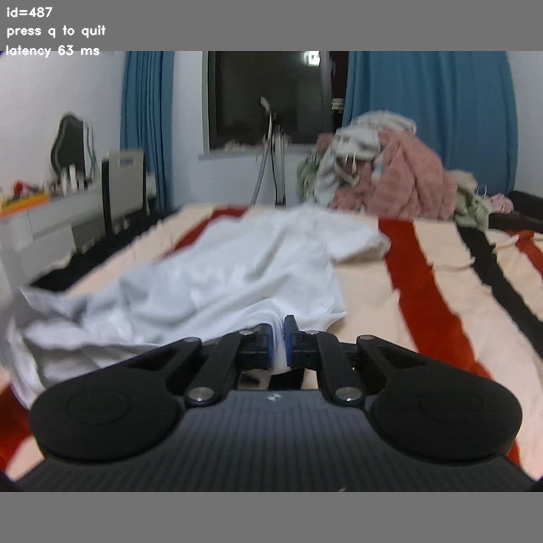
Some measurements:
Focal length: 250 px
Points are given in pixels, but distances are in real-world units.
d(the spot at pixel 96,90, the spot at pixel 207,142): 1.046 m.
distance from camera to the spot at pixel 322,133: 1.597 m.
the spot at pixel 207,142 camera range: 1.695 m.
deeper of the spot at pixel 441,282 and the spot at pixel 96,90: The spot at pixel 96,90.
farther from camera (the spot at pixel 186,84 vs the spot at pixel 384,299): The spot at pixel 186,84.
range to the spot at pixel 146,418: 0.043 m.
